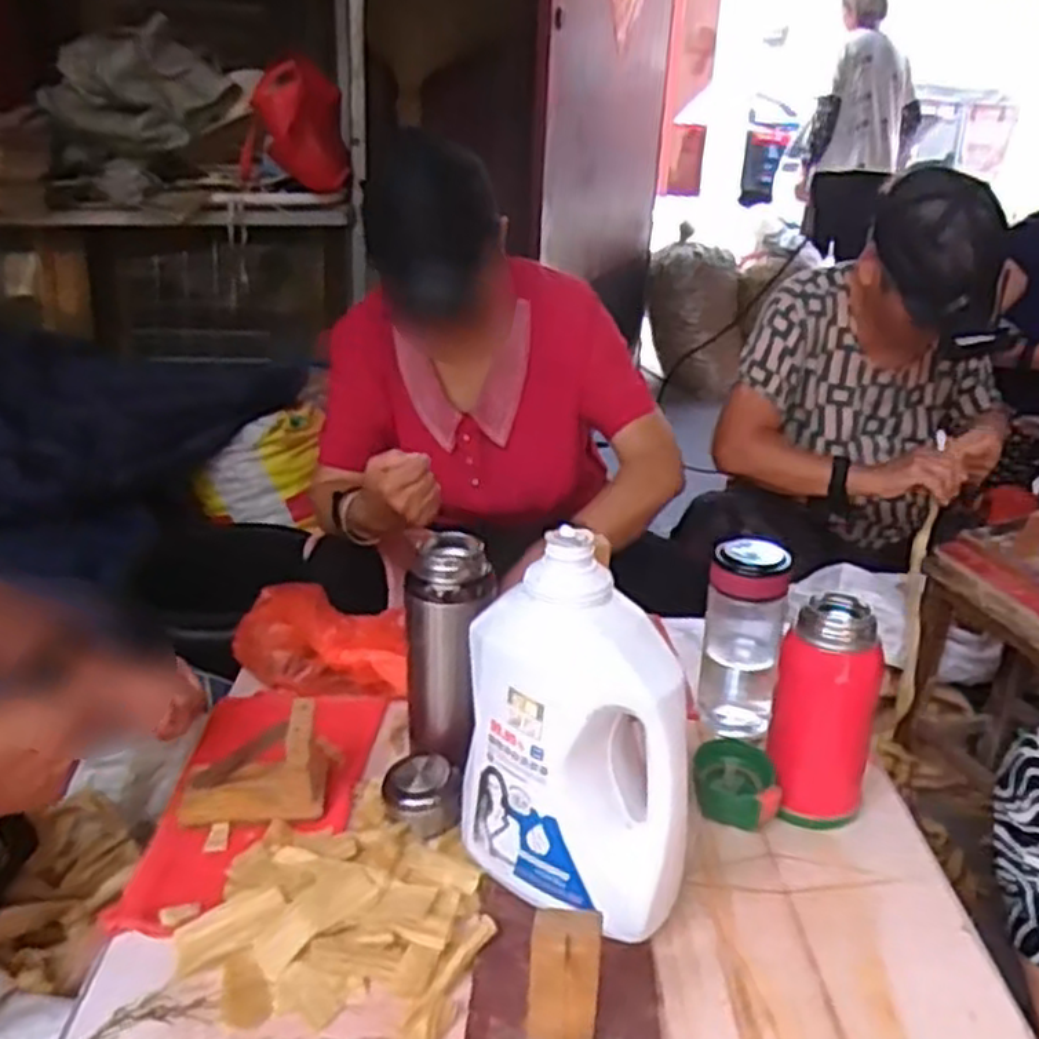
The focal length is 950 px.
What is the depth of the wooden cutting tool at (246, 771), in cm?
77.0
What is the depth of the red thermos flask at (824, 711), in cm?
75.2
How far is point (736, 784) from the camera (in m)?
0.764
